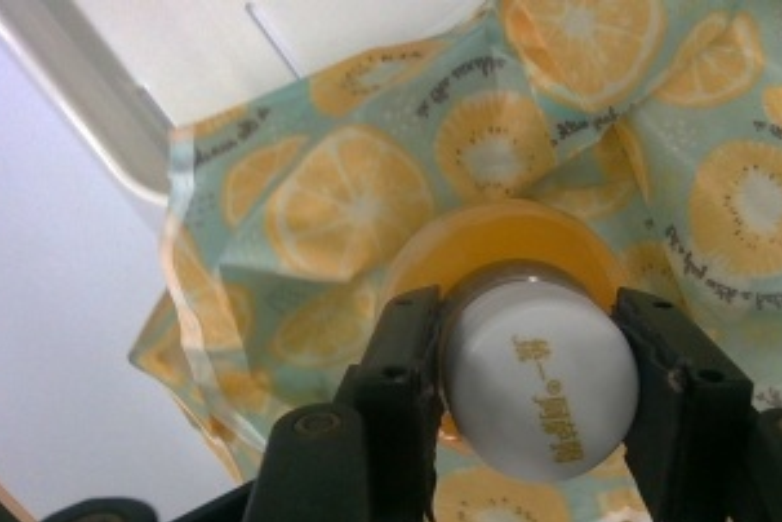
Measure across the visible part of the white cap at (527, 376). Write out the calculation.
Physical size ≈ 3.0 cm
Opposite edges: (451, 415), (620, 330)
Apparent size = √((620 − 451)² + (415 − 330)²) = 189 px
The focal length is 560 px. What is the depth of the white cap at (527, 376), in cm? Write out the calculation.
Depth = focal length × physical size / apparent size = 560 × 3.0 / 189 = 8.9 cm
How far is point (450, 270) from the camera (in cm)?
12.6
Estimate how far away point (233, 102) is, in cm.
22.6
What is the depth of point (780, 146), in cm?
18.4
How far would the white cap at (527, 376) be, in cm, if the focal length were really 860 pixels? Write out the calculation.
Depth = focal length × physical size / apparent size = 860 × 3.0 / 189 = 13.7 cm
